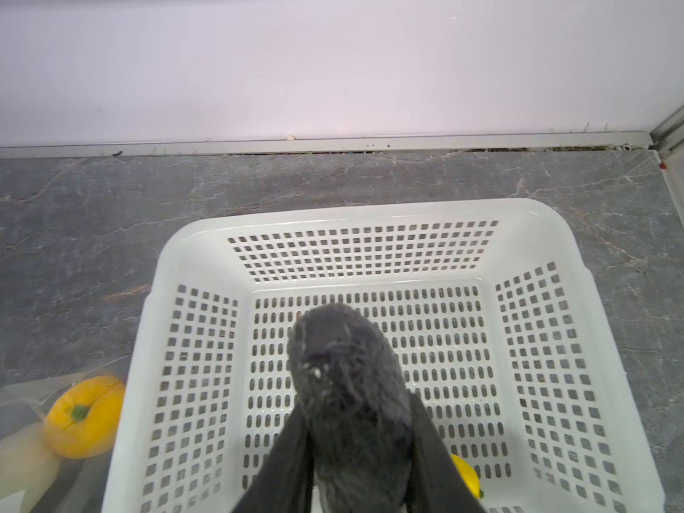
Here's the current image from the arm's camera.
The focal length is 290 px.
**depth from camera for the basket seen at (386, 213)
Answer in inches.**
~9.8 in.

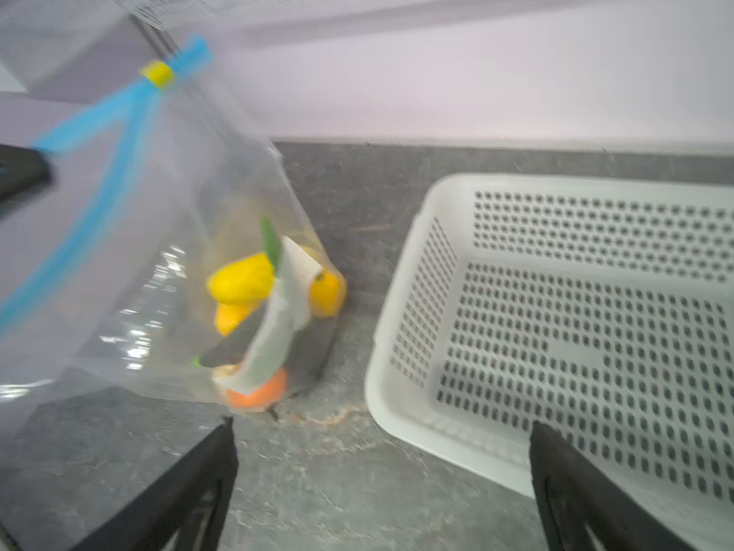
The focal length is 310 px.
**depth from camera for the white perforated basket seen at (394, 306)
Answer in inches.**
~11.7 in.

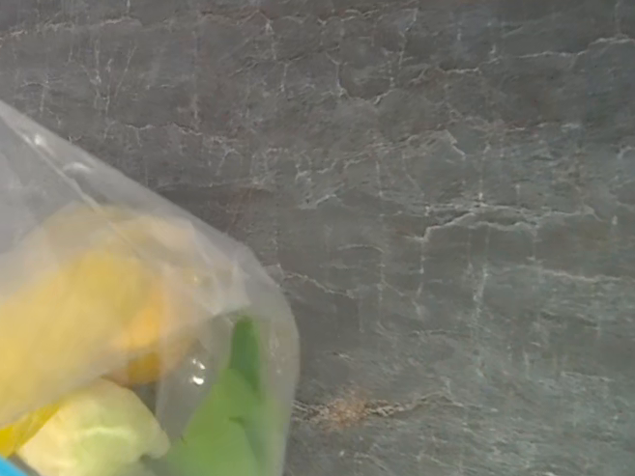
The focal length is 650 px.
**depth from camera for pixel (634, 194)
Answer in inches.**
~11.0 in.

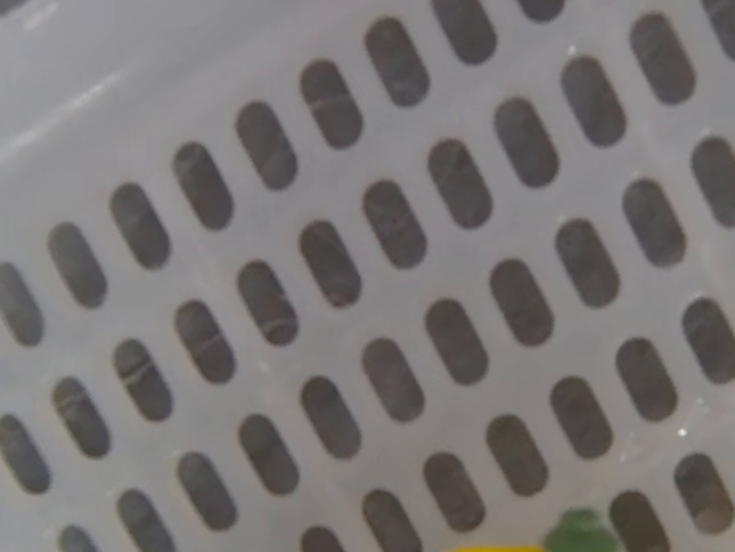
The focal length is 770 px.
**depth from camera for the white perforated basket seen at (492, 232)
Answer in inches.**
~3.9 in.

